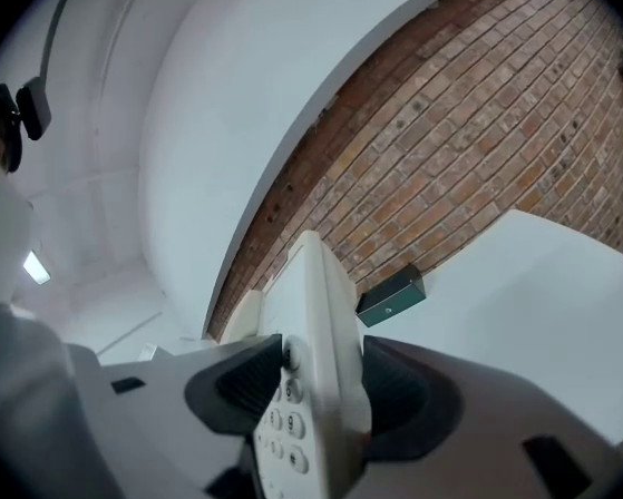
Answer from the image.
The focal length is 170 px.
* **which farther the spot at pixel (x=205, y=236) vs the spot at pixel (x=233, y=301):** The spot at pixel (x=233, y=301).
* **the spot at pixel (x=294, y=215) distance to camera:** 755mm.
* **measured depth of the spot at pixel (x=441, y=251):** 506mm.
* **spatial distance the spot at pixel (x=233, y=301) to the spot at pixel (x=182, y=166):** 1062mm.
* **measured distance the spot at pixel (x=417, y=149) to the spot at pixel (x=294, y=215):** 545mm.
* **d(the spot at pixel (x=441, y=251), the spot at pixel (x=283, y=106)):** 732mm.
* **the spot at pixel (x=182, y=166) camera range:** 811mm.
* **depth of the spot at pixel (x=283, y=106):** 460mm.
